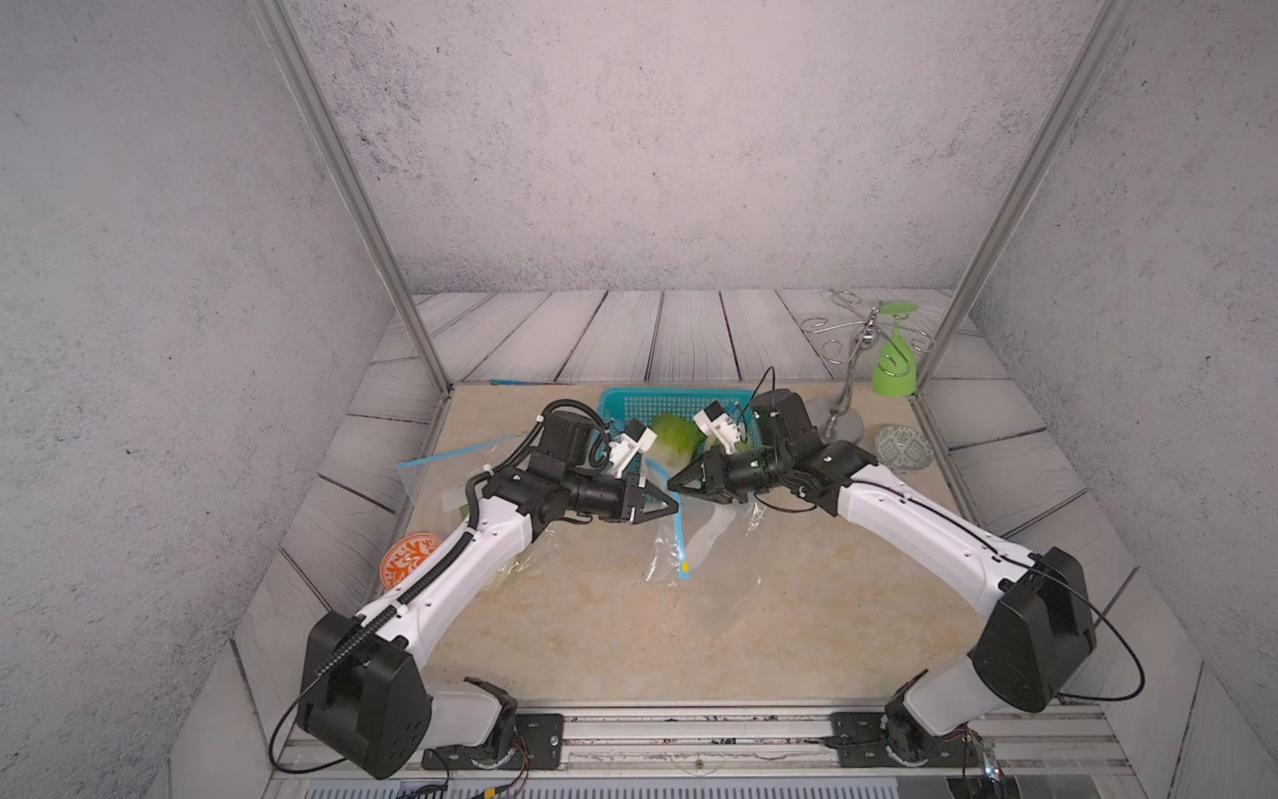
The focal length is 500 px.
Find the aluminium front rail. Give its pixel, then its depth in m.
(635, 738), 0.760 m
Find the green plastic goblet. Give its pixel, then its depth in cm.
(896, 368), 86.7 cm
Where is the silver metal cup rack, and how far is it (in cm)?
(855, 319), 93.1 cm
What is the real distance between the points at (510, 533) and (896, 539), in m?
0.408
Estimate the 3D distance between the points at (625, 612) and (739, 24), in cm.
94.5
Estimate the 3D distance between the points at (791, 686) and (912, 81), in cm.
97.8
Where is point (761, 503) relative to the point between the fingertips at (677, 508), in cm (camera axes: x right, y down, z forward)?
11.1, -1.5, -5.0
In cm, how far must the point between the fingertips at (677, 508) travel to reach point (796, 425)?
21.5
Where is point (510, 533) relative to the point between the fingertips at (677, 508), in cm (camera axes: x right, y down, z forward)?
-18.5, -0.8, -19.6
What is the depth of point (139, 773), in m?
0.535
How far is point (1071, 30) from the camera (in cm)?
74.4
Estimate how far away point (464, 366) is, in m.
1.239
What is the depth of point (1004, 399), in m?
0.960
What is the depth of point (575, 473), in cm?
66.4
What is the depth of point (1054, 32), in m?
0.746
